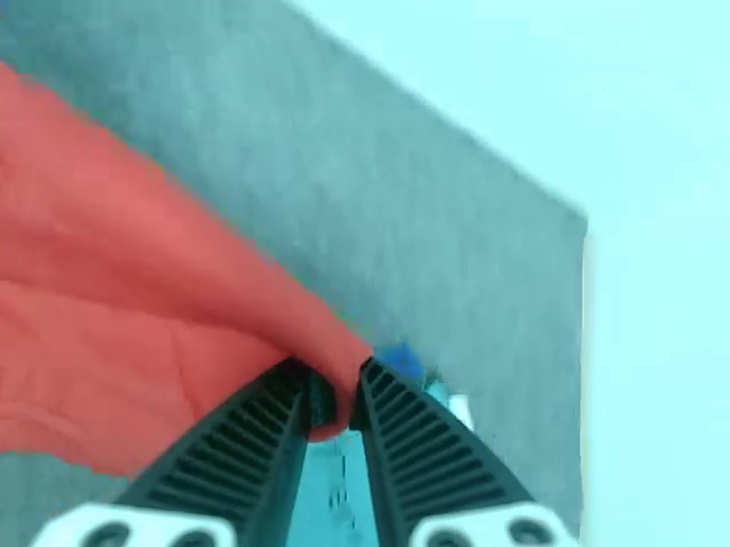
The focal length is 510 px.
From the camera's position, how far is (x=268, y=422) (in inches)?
4.07

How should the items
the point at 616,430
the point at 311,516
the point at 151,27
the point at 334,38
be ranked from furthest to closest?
the point at 616,430 > the point at 334,38 > the point at 151,27 > the point at 311,516

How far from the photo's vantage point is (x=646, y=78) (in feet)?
1.40

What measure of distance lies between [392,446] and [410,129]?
0.40 meters

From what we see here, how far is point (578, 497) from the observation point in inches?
18.85

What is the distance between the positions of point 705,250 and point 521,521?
1.685ft

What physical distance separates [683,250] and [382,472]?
51.7cm

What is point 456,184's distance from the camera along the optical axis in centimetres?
48.4

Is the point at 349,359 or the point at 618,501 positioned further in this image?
the point at 618,501

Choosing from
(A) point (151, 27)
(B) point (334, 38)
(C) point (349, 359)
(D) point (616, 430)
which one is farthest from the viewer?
(D) point (616, 430)

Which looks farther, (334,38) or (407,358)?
(334,38)

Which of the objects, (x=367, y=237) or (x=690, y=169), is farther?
(x=690, y=169)

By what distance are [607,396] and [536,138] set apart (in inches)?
10.55

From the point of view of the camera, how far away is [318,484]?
27.0 centimetres

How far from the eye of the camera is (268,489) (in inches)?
3.39

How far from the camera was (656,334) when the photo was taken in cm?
50.4

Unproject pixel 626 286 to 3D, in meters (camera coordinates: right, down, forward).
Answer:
(0.261, 0.013, 0.539)

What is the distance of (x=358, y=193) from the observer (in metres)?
0.41

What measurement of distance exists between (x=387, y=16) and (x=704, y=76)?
26.2 cm

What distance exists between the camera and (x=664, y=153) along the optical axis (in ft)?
1.61

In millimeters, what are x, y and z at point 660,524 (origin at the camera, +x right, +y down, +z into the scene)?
(256, 225, 462)

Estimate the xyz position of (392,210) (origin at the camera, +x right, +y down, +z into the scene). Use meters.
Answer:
(0.014, -0.054, 0.431)

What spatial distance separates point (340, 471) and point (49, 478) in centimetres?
14.5
